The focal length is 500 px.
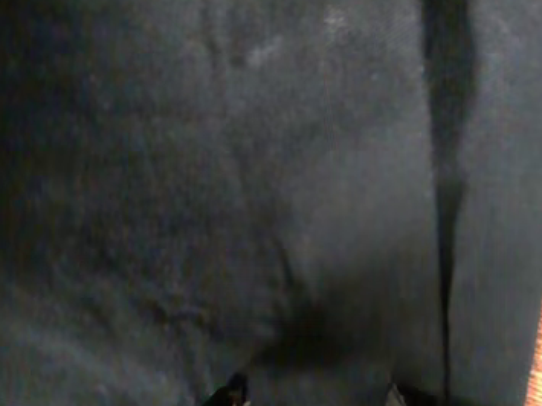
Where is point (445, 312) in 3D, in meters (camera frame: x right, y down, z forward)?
(0.030, 0.019, 0.081)

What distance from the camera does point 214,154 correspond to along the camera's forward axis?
9.4 cm

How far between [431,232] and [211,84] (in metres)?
0.05

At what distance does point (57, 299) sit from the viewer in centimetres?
12.6

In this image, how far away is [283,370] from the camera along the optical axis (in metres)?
0.10

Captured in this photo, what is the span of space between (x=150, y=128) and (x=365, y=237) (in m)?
0.05

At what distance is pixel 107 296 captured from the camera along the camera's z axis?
119mm

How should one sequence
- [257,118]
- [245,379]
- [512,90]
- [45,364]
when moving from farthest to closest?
[45,364]
[245,379]
[257,118]
[512,90]

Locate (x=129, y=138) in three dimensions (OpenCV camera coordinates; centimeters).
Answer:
(-2.8, -1.3, 10.2)

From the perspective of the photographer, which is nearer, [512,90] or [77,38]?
[512,90]

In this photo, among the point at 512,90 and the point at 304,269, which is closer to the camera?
the point at 512,90

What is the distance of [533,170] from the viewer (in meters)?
0.07

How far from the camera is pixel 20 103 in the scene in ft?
0.36

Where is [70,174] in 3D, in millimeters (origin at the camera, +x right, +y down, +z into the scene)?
(-43, -6, 112)

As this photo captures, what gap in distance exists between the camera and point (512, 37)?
6.3 cm

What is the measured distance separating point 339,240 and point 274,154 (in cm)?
1.9

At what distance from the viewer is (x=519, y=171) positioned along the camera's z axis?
0.07 metres

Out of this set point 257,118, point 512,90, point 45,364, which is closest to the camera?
point 512,90

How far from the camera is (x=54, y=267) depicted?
0.12m

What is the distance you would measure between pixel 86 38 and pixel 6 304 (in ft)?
0.25

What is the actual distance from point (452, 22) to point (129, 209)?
0.240 ft

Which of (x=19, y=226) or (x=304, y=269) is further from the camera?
(x=19, y=226)

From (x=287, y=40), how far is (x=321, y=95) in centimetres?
1.0
